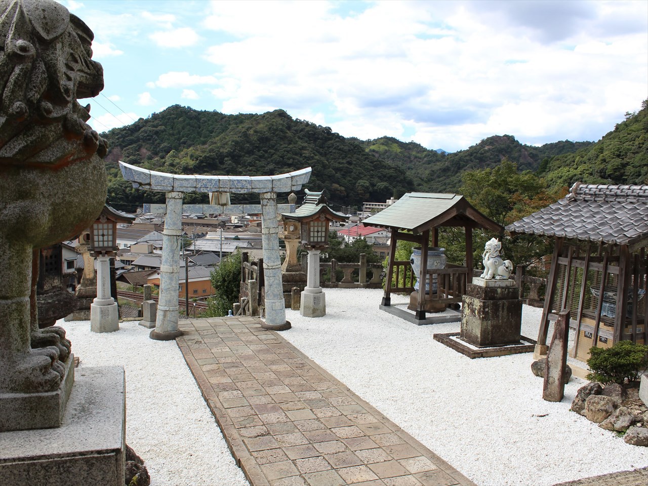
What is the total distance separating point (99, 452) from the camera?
9.09 ft

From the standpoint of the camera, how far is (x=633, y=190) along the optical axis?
7852mm

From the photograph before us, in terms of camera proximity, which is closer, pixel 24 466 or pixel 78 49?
pixel 24 466

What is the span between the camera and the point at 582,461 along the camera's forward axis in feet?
16.7

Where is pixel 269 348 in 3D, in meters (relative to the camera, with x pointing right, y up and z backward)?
(-1.00, -1.94, -8.94)

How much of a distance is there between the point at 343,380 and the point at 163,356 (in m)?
3.25

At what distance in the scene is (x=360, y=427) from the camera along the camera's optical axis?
5.69m

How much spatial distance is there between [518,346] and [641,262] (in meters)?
2.47

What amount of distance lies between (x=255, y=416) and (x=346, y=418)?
3.65 ft

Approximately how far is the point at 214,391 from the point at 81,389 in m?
3.43

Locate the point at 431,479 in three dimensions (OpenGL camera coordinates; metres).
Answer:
(1.01, -2.23, -4.60)

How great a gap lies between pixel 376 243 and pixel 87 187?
38832 mm

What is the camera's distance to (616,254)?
9.27 m

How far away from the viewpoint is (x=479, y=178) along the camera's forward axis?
18594 mm

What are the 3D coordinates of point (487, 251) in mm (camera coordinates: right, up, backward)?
(3048, -156, -9102)

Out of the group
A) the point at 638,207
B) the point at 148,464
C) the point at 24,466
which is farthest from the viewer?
the point at 638,207

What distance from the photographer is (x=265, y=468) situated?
4723 millimetres

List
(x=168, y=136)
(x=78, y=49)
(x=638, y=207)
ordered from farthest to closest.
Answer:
(x=168, y=136), (x=638, y=207), (x=78, y=49)

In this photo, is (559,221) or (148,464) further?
(559,221)

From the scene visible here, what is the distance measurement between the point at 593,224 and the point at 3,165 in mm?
7681

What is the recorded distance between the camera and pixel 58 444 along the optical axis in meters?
2.77

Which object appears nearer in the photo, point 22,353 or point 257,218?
point 22,353

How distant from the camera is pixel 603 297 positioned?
7762 mm
